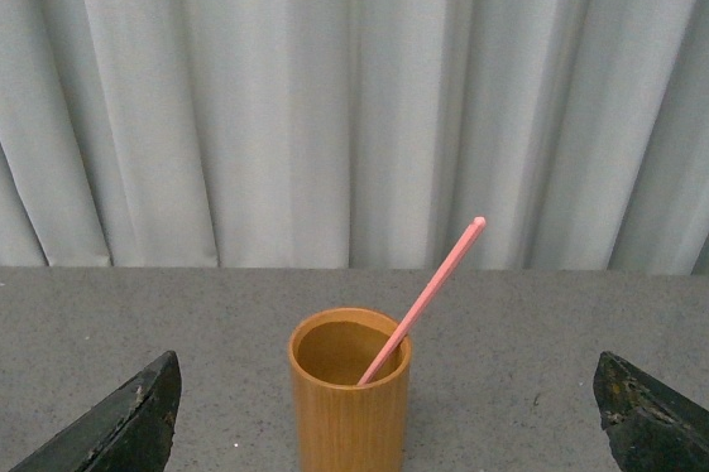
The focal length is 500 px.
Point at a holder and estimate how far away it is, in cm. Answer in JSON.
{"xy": [351, 409], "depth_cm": 31.2}
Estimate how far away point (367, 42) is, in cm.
55.5
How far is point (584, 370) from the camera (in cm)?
49.3
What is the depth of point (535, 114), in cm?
57.1
